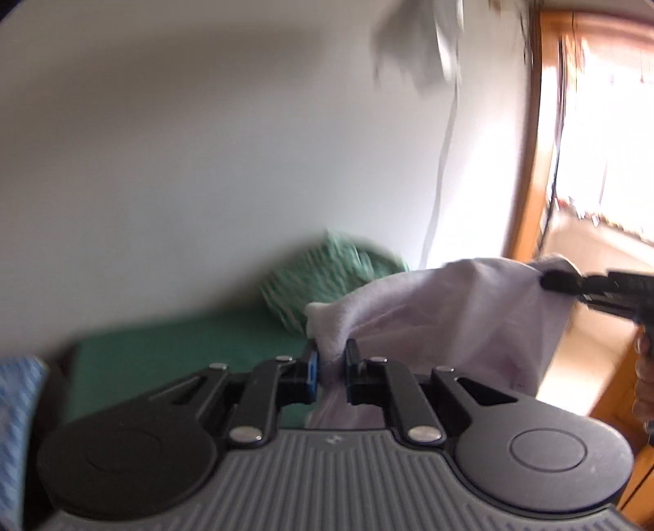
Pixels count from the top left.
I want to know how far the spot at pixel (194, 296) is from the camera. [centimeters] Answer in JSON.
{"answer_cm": 66.8}
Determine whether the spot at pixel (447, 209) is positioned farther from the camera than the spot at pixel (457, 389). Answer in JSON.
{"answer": true}
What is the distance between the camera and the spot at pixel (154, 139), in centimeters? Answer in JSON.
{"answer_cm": 48.3}
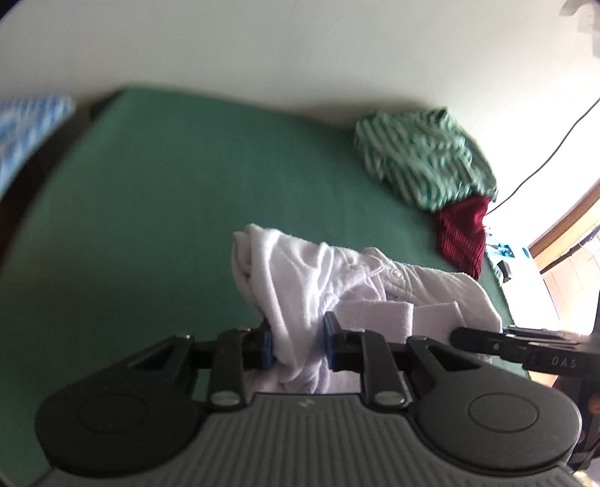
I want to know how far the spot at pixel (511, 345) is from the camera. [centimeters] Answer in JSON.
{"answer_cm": 16.1}
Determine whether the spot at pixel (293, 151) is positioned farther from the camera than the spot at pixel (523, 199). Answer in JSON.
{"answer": false}
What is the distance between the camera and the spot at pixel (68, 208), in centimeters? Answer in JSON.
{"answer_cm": 23.0}
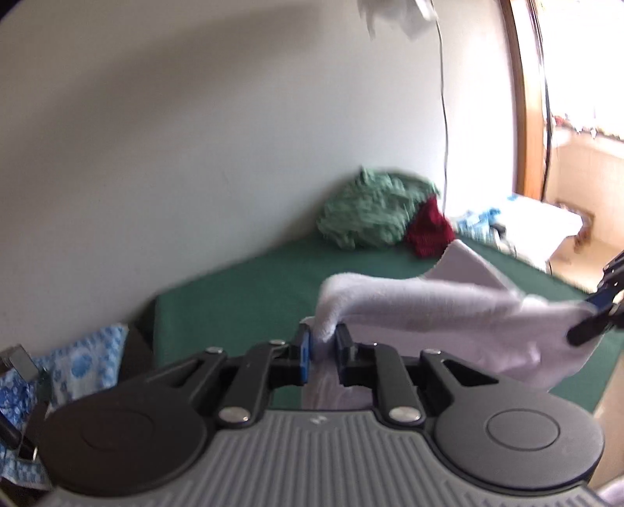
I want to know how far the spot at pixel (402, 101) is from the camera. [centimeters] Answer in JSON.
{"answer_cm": 79.9}
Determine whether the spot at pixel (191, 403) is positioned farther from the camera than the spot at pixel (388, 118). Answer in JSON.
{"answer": false}
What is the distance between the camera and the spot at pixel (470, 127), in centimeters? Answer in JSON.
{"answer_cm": 98.0}
